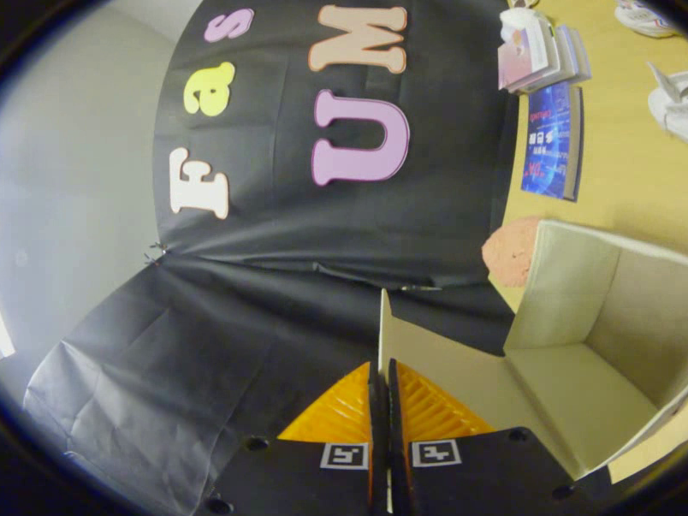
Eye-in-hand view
* **which farther the blue book at pixel (x=554, y=145) vs the black cloth wall at pixel (x=306, y=281):** The black cloth wall
* **camera depth of the point at (x=184, y=102):** 32.1 inches
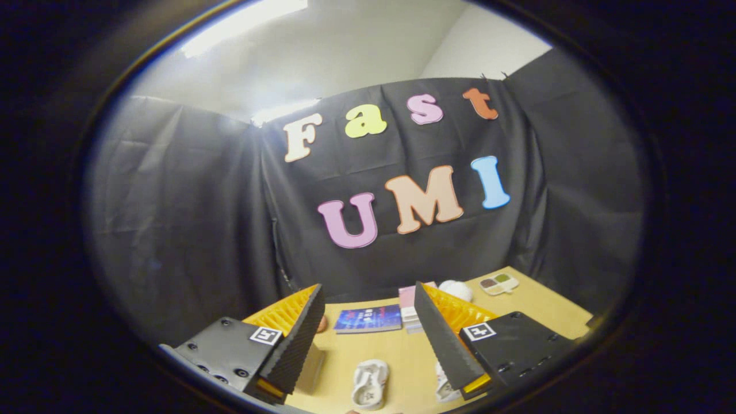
* **which farther the blue book at pixel (x=368, y=319) vs the point at (x=281, y=215):** The point at (x=281, y=215)
* **camera depth of the point at (x=390, y=100):** 37.2 inches
